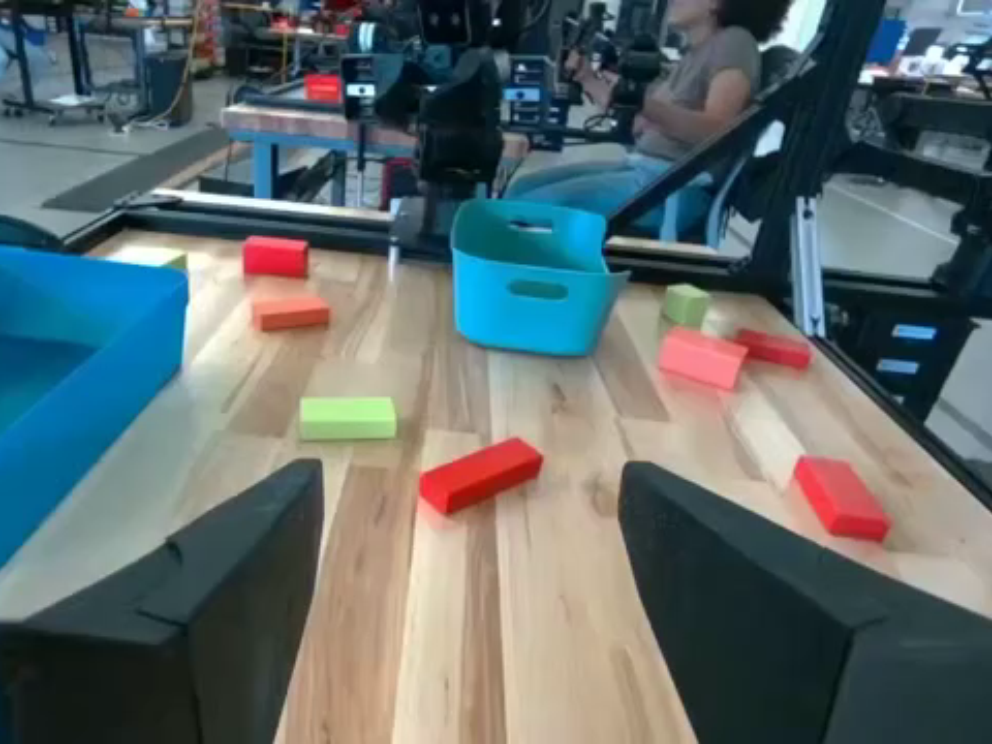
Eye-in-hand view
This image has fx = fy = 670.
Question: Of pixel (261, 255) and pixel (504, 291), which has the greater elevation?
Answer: pixel (504, 291)

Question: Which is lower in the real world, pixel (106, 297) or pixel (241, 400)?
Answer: pixel (241, 400)

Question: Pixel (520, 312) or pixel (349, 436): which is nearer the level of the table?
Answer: pixel (349, 436)

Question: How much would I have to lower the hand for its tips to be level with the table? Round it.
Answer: 7 inches

